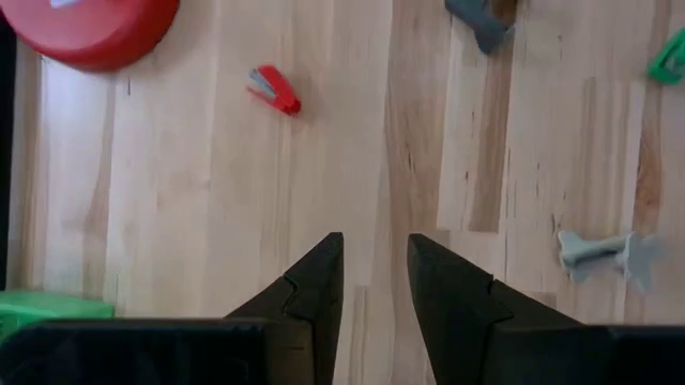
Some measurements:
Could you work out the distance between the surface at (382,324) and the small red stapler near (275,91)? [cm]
19.1cm
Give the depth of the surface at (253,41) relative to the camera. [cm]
27.2cm
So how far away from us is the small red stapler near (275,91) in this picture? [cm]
25.3cm
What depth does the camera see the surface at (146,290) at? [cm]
28.7cm
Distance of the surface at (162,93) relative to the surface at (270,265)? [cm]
16.7cm
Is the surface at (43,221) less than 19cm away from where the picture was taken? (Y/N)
N
